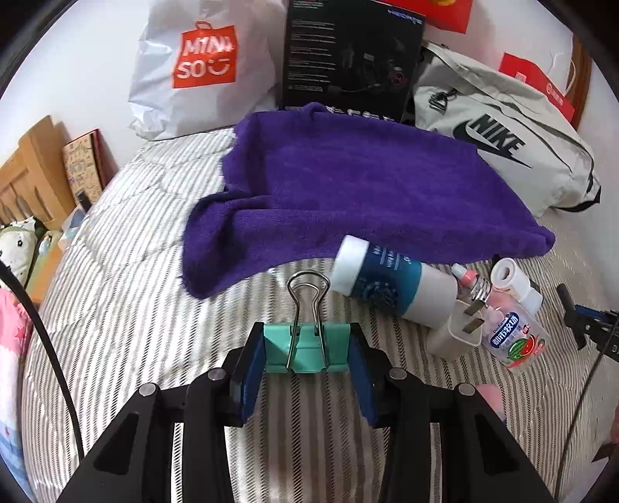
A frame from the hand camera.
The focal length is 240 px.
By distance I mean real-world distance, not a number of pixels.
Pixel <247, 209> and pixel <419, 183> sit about 199 mm from each other.
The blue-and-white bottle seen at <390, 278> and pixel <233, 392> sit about 98 mm from each other.
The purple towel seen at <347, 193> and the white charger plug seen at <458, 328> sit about 149 mm from each other.
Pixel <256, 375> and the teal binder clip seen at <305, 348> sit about 31 mm from each other.
